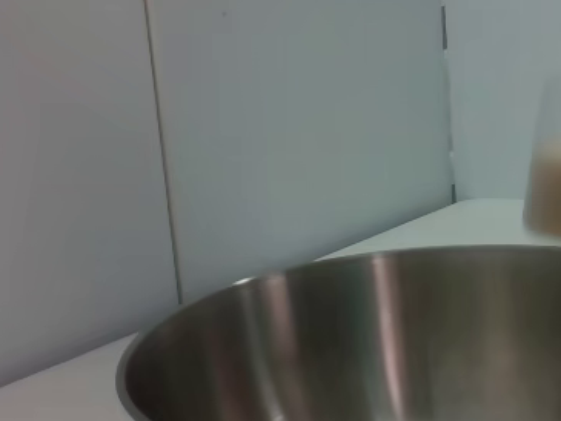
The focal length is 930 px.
In terms of distance to the camera, between the spot at pixel <374, 165> and the spot at pixel <139, 297> the larger belongs to the spot at pixel <374, 165>.
In terms of distance to the camera, between the spot at pixel <340, 22> and the spot at pixel <37, 383> the larger belongs to the spot at pixel <340, 22>.
In terms of distance to the camera, between the spot at pixel <111, 74> and the spot at pixel <265, 314> the larger belongs to the spot at pixel <111, 74>.
The spot at pixel <128, 17> has a depth from the camera of 25.3in.
The vector from the spot at pixel <265, 314> to the spot at pixel <340, 22> has a length of 19.5in.
The spot at pixel <37, 383> lies at a distance from the spot at pixel <139, 297> of about 4.4in.
